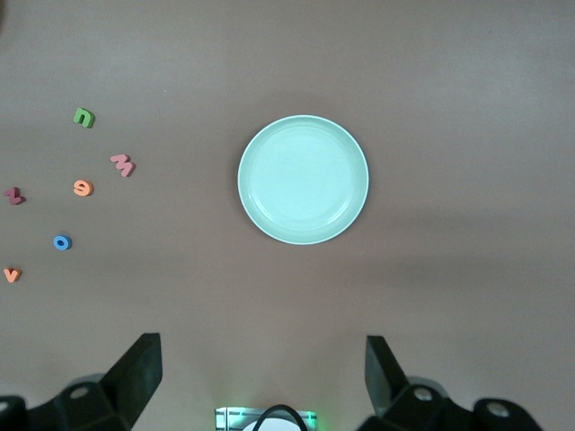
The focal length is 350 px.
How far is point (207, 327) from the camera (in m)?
0.62
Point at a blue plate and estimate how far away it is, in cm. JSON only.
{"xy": [302, 174], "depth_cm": 54.5}
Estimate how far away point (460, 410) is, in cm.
10.5
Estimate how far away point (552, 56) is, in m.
0.50
